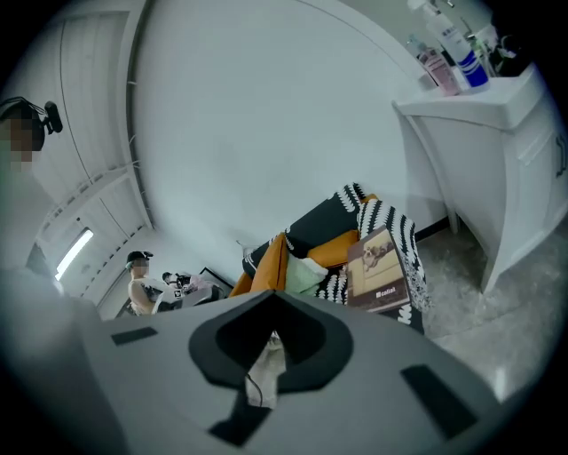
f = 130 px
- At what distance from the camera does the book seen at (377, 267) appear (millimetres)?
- 289 mm
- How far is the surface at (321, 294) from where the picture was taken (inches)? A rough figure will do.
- 25 in
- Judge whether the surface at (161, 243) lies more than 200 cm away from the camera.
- yes
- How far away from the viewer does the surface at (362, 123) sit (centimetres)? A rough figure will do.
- 43 cm
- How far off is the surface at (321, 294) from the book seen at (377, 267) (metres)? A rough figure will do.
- 0.43 m
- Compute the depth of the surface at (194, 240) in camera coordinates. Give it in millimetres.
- 2009 mm
